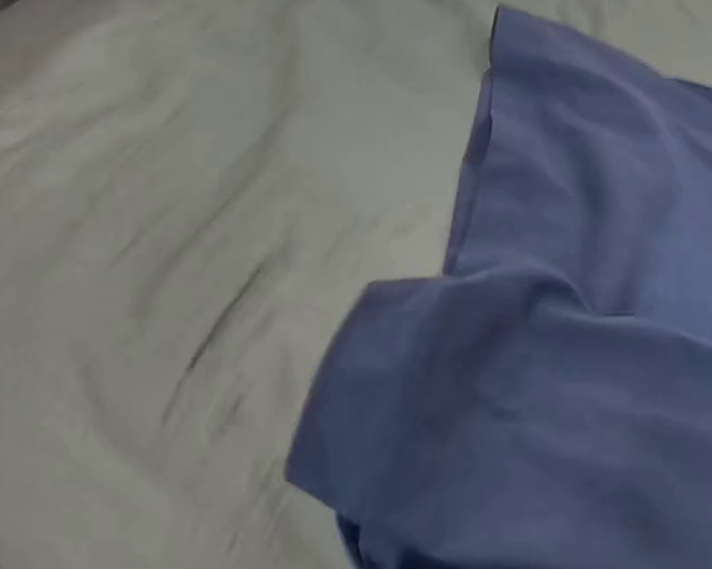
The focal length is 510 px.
[request] The spot at column 199, row 418 is how far from the camera?
a. 5.9 cm b. 8.8 cm c. 13.0 cm
[reply] c.
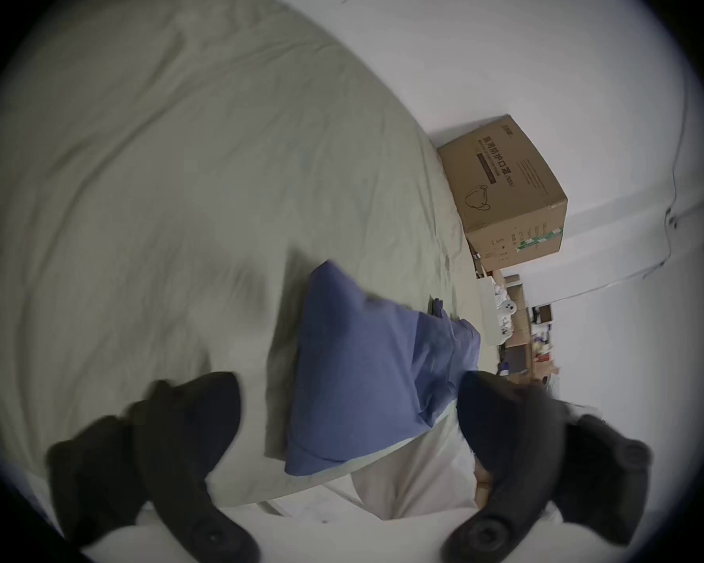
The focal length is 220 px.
[request] The spot at column 527, row 275 is how far from the camera?
a. 217.6 cm b. 113.1 cm
[reply] a.
